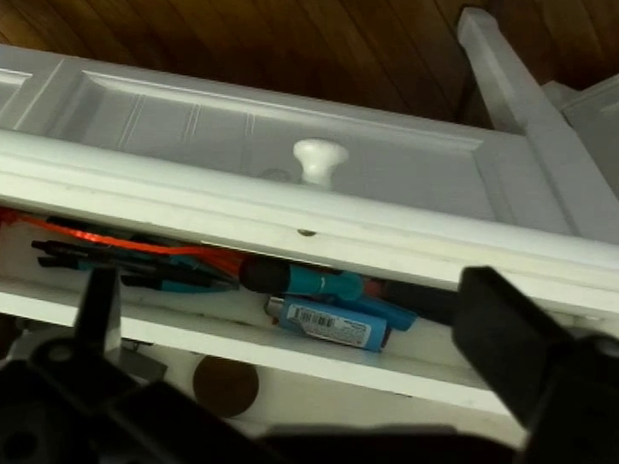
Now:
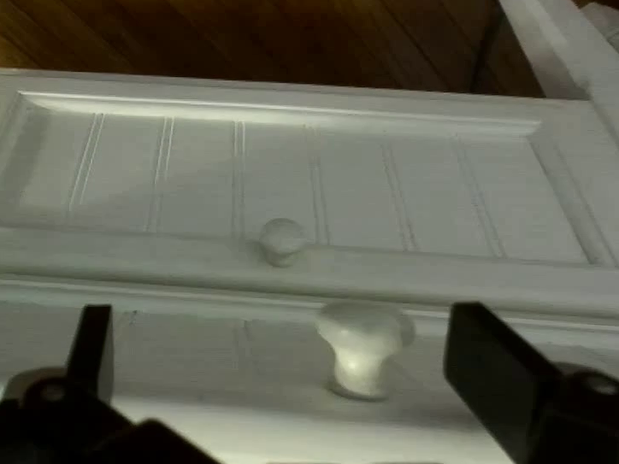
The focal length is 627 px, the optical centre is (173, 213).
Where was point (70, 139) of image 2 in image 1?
[120, 108]
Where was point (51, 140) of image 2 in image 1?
[104, 108]
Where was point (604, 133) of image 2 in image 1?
[526, 153]
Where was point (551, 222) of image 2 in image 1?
[476, 206]
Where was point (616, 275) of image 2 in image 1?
hidden
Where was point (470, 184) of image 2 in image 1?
[420, 174]
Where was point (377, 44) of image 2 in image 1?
[372, 97]
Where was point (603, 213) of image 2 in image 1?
[514, 202]
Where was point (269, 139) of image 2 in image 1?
[272, 127]
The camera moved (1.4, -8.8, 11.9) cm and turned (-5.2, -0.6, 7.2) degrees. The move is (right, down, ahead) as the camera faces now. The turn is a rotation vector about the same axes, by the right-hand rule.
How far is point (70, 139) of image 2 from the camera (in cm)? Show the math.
Match in image 1: (120, 108)
Lens distortion: small
Corrected for the turn = (120, 108) rotated by (5.2, 0.6, -7.2) degrees = (109, 56)
Shift in y = 56 - 139 = -83 px
Pixels from centre = 56 - 213 = -157 px
Depth = (focal length * move down - pixels from centre * move ahead) / shift = (627 * (-8.8) - (-157) * 11.9) / (-83) = (-5517.6 - (-1868.3)) / (-83) = -3649.3 / (-83) = 44.0 cm
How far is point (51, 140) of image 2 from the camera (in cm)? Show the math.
Match in image 1: (104, 108)
Lens distortion: small
Corrected for the turn = (104, 108) rotated by (5.2, 0.6, -7.2) degrees = (93, 58)
Shift in y = 58 - 140 = -82 px
Pixels from centre = 58 - 213 = -155 px
Depth = (focal length * move down - pixels from centre * move ahead) / shift = (627 * (-8.8) - (-155) * 11.9) / (-82) = (-5517.6 - (-1844.5)) / (-82) = -3673.1 / (-82) = 44.8 cm
